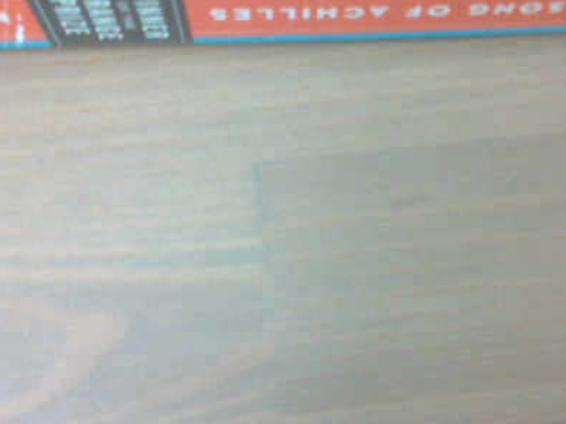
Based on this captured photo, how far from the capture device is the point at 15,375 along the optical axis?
0.500 ft

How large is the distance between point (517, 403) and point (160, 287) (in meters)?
0.066

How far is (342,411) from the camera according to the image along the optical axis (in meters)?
0.152

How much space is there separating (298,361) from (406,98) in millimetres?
51

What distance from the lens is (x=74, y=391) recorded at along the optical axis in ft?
0.499

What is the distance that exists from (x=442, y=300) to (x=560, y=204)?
0.028m

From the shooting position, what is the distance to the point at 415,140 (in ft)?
0.516

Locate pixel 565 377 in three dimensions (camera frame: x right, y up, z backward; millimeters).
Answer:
(50, -29, -152)

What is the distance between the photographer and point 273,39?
15.1 centimetres

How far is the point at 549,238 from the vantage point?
0.155 meters

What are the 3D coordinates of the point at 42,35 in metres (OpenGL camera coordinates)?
(-0.039, 0.029, -0.148)

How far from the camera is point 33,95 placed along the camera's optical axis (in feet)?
0.518

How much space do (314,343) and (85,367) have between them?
3.9 centimetres

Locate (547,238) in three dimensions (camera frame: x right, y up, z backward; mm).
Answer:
(48, -5, -155)

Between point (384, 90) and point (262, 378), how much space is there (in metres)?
0.056

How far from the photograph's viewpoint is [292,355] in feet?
0.501

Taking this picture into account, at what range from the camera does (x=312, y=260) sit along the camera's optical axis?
15.5 cm

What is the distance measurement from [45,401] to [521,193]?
0.091 m
